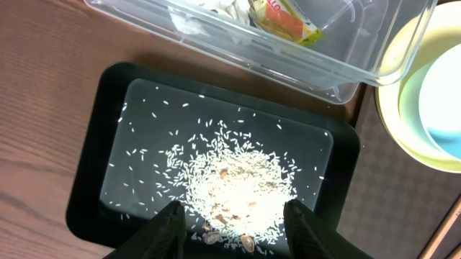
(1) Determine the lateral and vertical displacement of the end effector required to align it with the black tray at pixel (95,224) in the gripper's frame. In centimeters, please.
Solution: 15.4 centimeters left, then 13.8 centimeters down.
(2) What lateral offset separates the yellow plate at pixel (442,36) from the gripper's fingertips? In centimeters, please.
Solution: 23.9 centimeters right.
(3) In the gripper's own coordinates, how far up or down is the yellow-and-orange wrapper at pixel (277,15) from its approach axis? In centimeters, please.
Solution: 7.3 centimeters up.
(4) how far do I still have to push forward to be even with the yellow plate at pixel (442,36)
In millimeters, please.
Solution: 212 millimeters.
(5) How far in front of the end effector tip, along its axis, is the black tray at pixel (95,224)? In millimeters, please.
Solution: 117 millimeters.
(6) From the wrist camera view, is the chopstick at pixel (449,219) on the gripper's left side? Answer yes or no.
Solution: No.
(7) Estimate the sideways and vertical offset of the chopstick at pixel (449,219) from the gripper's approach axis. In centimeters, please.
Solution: 25.5 centimeters right, then 14.2 centimeters down.
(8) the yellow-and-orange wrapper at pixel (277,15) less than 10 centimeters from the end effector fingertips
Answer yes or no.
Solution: No.
